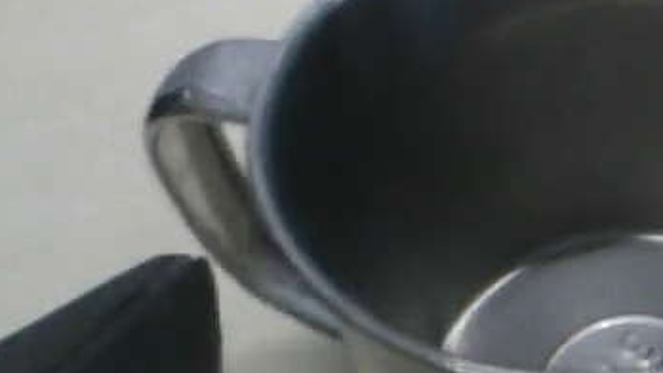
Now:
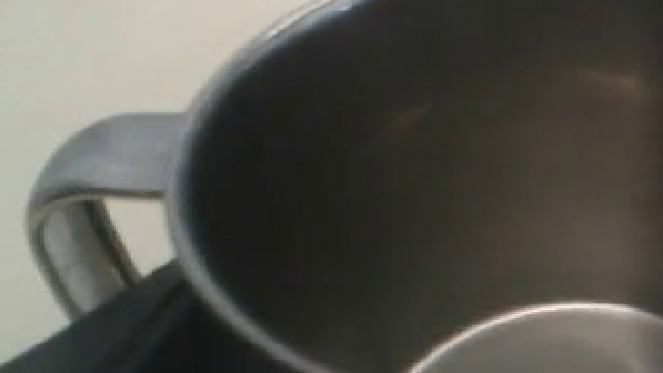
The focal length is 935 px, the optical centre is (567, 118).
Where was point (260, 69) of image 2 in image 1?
moved
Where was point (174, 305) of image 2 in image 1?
on the gripper
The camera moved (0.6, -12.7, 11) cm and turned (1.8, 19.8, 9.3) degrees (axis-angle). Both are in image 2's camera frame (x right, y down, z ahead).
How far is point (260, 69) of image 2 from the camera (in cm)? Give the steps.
In image 1: it moved, so can't triangulate
Depth: about 11.8 cm
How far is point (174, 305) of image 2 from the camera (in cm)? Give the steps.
In image 1: it moves with the camera, so can't triangulate
Depth: about 9.9 cm
